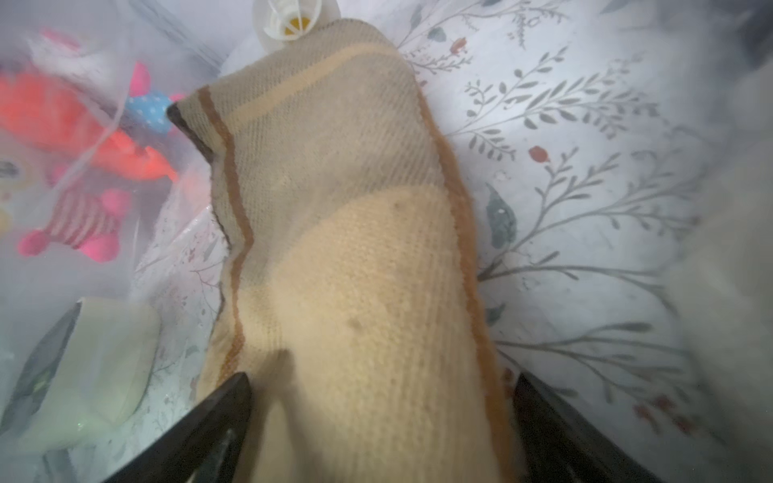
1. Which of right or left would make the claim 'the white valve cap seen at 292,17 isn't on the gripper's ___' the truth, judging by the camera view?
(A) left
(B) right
B
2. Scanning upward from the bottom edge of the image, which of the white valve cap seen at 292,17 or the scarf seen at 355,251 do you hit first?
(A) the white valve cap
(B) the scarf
B
